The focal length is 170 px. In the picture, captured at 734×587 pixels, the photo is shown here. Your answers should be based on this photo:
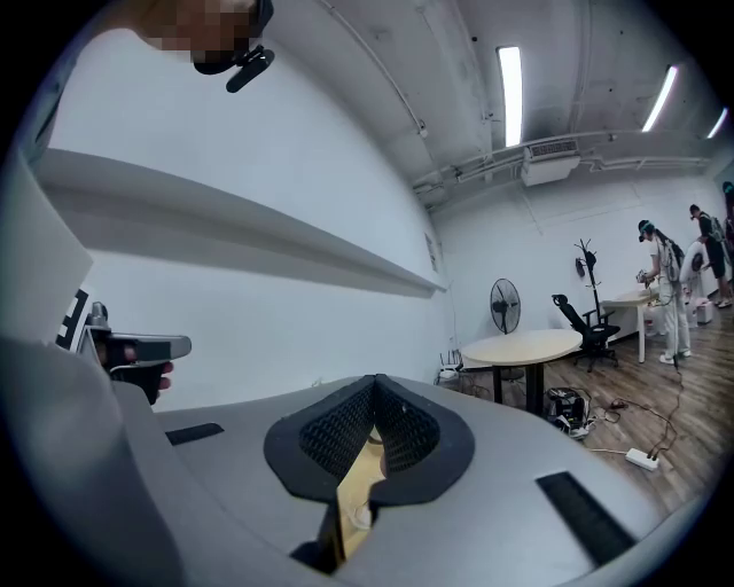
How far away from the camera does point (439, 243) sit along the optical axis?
9.820 feet

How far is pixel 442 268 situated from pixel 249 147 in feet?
9.244

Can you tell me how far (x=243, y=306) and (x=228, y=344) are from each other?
12.3cm

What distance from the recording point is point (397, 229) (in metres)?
1.323

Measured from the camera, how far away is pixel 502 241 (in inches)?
93.51

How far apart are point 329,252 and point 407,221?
1.116 meters

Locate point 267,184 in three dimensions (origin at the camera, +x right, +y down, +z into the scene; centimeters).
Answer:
(-31.8, -32.5, 43.1)

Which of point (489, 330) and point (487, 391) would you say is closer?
point (487, 391)

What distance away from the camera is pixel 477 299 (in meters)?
2.543

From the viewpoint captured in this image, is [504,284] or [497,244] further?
[497,244]

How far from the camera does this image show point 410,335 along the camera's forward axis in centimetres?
148.6

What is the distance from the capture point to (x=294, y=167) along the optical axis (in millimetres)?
532

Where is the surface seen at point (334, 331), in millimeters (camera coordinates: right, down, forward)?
(-173, 192, 771)

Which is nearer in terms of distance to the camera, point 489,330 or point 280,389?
point 280,389

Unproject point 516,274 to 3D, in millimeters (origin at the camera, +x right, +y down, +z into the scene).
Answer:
(2253, -244, 2229)

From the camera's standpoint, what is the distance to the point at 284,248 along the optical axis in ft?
2.068

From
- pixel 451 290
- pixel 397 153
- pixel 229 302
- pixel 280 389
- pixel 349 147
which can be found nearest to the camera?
pixel 229 302

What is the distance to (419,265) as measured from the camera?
161.0cm

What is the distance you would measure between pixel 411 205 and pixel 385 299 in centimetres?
139.6

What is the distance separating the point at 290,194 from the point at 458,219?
3121 millimetres

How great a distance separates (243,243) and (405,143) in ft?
7.003

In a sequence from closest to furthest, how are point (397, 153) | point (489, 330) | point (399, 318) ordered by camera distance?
1. point (399, 318)
2. point (397, 153)
3. point (489, 330)

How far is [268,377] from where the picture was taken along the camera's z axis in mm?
479
